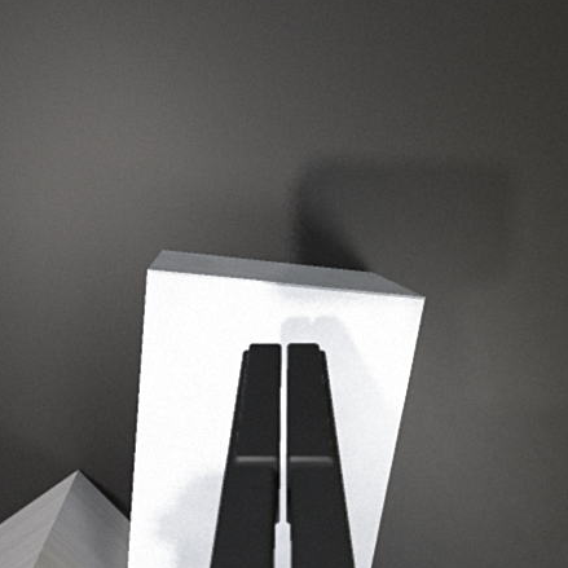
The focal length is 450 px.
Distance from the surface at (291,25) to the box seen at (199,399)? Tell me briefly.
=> Estimated: 138 mm.
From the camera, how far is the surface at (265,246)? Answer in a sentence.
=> It's roughly 184 mm from the lens.
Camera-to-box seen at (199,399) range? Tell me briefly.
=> Estimated at 140 mm.
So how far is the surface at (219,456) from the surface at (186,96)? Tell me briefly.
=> Straight line: 128 mm.
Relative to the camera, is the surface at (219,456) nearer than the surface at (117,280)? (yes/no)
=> yes
